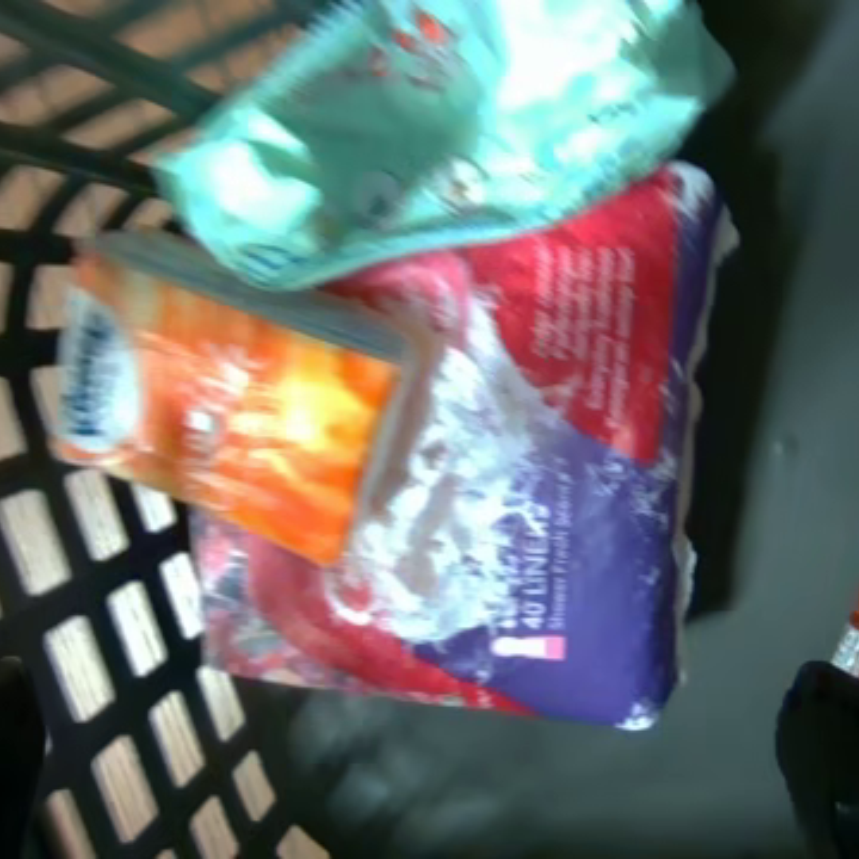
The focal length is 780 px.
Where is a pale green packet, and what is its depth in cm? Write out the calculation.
Pixel: (456, 118)
Edges: (164, 186), (720, 50)
Size in the image = √((720 − 164)² + (186 − 50)²) = 572 px
True size ≈ 11.4 cm
Distance = focal length × true size ÷ size in the image = 780 × 11.4 ÷ 572 = 15.5 cm
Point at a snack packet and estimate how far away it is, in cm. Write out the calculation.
Pixel: (499, 604)
Edges: (424, 701), (482, 246)
Size in the image = √((482 − 424)² + (701 − 246)²) = 459 px
True size ≈ 11.2 cm
Distance = focal length × true size ÷ size in the image = 780 × 11.2 ÷ 459 = 19.0 cm
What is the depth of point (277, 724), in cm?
26.3
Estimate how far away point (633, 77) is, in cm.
14.7
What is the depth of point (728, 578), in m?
0.222
